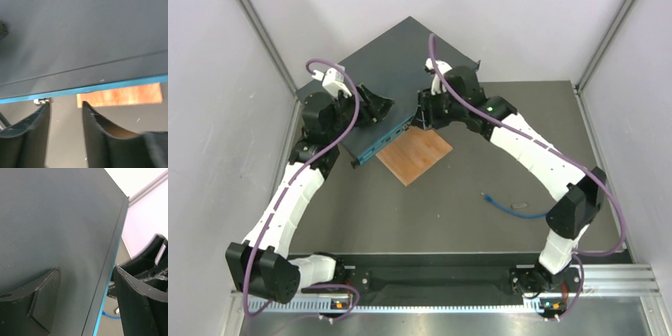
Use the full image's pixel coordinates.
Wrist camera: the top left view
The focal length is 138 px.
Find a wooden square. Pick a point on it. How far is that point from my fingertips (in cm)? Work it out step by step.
Where the fingertips would meet: at (66, 103), depth ≈ 14.9 cm
Wooden square: at (119, 96), depth ≈ 37.9 cm
Ahead = object depth - fingertip depth = 37.9 - 14.9 = 23.0 cm
Right of the fingertips ≈ 14.0 cm
Down from the fingertips ≈ 1.1 cm
Straight-line distance = sqrt(ahead^2 + right^2 + down^2) = sqrt(23.0^2 + 14.0^2 + 1.1^2) = 26.9 cm
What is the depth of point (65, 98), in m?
0.449
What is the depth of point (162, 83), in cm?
34.7
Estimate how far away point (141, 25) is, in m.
0.099
